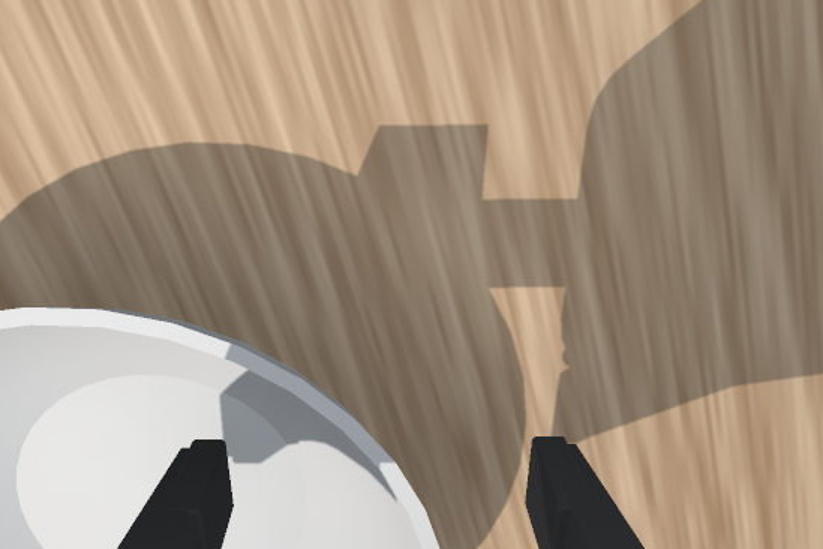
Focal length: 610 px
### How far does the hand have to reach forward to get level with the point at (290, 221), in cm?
1.6 cm

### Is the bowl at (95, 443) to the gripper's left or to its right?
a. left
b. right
a

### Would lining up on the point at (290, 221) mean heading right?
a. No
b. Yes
a

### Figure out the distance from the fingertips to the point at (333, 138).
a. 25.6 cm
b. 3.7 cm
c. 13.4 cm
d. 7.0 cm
d

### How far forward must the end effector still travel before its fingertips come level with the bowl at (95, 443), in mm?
10 mm

